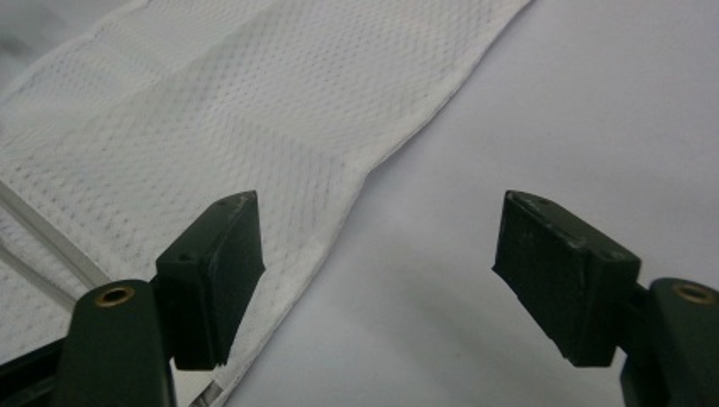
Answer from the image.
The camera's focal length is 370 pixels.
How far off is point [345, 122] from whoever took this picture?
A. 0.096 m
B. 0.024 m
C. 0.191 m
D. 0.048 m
C
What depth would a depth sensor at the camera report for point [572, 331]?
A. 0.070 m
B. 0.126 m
A
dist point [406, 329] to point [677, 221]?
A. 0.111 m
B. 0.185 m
A
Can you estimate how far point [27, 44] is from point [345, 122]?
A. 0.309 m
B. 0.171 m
A
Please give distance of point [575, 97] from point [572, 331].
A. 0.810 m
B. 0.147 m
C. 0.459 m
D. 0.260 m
B
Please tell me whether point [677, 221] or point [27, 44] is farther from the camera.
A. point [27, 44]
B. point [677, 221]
A
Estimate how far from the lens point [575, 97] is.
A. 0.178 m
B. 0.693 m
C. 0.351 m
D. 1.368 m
A
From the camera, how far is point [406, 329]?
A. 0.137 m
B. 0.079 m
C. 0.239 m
A
